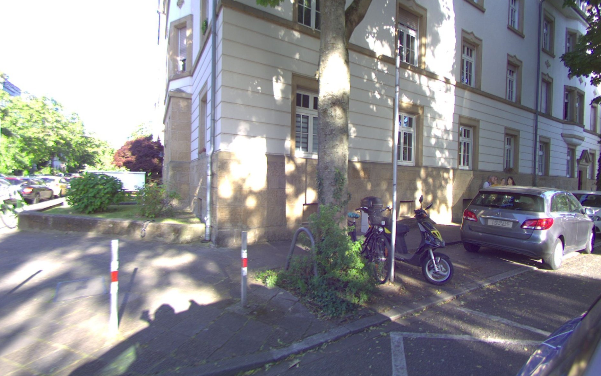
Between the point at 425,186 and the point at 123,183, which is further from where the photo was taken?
the point at 425,186

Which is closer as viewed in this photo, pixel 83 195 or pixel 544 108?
pixel 83 195

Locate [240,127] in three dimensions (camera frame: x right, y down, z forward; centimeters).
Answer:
(-134, -129, 702)

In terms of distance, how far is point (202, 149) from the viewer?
873 centimetres

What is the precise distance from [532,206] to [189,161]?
9987 millimetres

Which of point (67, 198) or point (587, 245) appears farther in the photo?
point (67, 198)

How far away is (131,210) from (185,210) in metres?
1.67

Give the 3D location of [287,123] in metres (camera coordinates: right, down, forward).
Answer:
(-0.33, -1.49, 7.66)

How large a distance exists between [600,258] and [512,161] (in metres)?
9.29

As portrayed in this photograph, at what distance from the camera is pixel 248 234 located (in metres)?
7.12

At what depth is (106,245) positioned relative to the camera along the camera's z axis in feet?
21.5

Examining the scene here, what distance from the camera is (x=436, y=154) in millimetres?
11229

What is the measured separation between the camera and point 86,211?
9.45m

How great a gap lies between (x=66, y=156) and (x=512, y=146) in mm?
61527

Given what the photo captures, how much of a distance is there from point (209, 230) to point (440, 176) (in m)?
8.21

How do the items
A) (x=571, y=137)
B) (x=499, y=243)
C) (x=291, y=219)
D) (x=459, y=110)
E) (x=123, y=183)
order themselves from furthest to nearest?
1. (x=571, y=137)
2. (x=459, y=110)
3. (x=123, y=183)
4. (x=291, y=219)
5. (x=499, y=243)

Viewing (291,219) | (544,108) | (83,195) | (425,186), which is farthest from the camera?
(544,108)

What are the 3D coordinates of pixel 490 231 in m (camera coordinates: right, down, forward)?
(3.96, 0.87, 6.71)

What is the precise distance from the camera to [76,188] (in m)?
9.50

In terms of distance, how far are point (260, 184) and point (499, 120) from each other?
469 inches

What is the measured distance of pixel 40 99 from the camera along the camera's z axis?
4092cm

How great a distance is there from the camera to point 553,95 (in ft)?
56.6

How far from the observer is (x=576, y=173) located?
19885 millimetres
